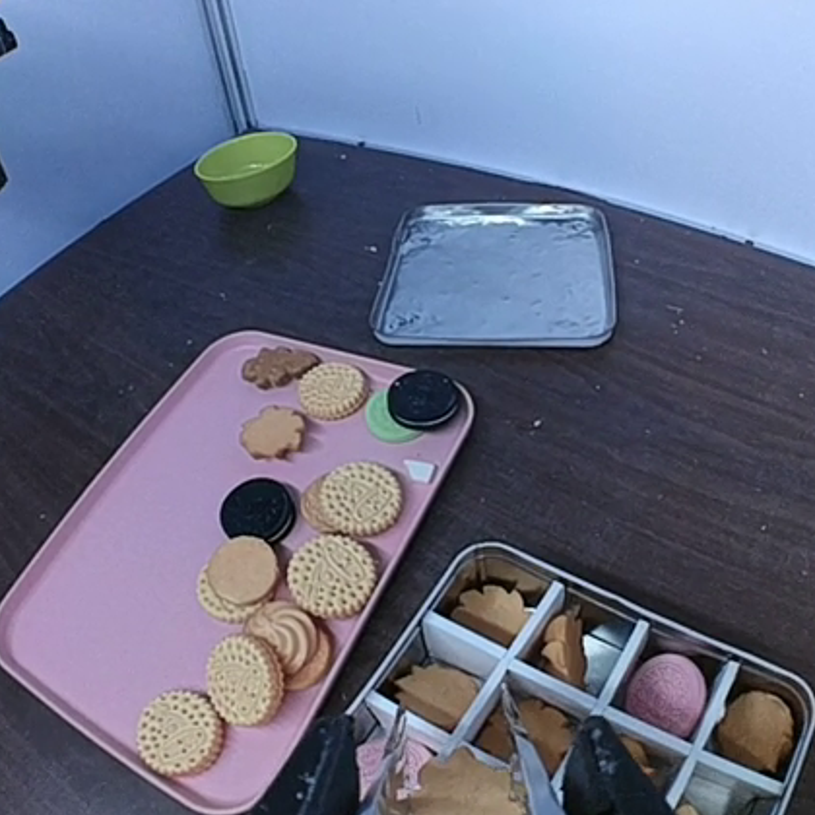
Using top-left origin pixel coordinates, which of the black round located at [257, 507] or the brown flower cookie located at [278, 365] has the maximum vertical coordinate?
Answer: the black round
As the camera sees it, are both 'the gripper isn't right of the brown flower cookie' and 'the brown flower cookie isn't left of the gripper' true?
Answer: no
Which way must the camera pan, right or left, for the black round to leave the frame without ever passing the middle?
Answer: right
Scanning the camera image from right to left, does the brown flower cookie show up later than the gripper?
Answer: yes
